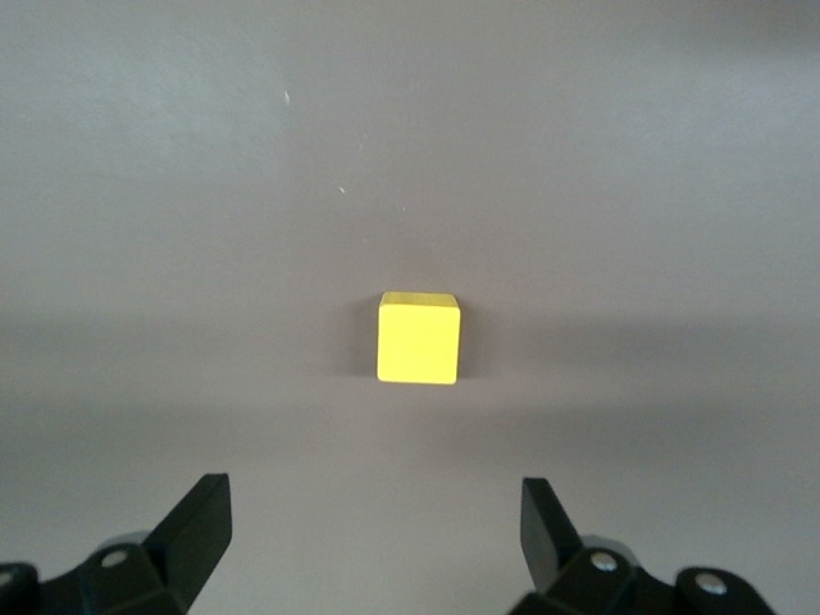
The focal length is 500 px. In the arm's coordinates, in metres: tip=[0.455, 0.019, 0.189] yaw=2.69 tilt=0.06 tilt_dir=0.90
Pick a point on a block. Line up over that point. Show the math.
Block: pixel (417, 338)
Going straight down, the gripper lands at: (396, 366)
Gap right in the picture ≈ 0.014 m
Gap up in the picture ≈ 0.018 m
Picture right, in the arm's axes = (cos(yaw), sin(yaw)) = (cos(2.69), sin(2.69)) = (-0.900, 0.436)
Picture up, in the arm's axes = (-sin(yaw), cos(yaw)) = (-0.436, -0.900)
Move = gap right × picture right + gap up × picture up = 0.014 × (-0.900, 0.436) + 0.018 × (-0.436, -0.900) = (-0.020, -0.010) m
Target = tip + move = (0.455, 0.019) + (-0.020, -0.010) = (0.435, 0.009) m
Length of the move = √((-0.020)² + (-0.010)²) = 0.022 m
Already lined up (within 0.02 m)? 0.022 ≥ 0.02, so no
